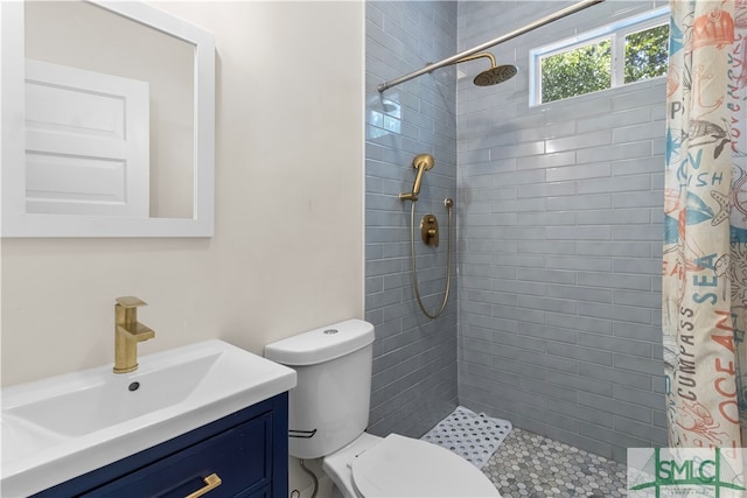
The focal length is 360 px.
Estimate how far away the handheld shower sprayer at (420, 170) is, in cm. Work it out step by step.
Edges: (427, 153), (408, 200)
Physical size ≈ 25.5 cm
Size in the image = √((427 - 408)² + (200 - 153)²) = 51 px
Depth = focal length × physical size / size in the image = 360 × 25.5 / 51 = 180.0 cm
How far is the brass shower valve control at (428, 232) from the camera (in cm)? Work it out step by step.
Edges: (430, 214), (430, 246)
Physical size ≈ 18.0 cm
Size in the image = 246 - 214 = 32 px
Depth = focal length × physical size / size in the image = 360 × 18.0 / 32 = 202.5 cm
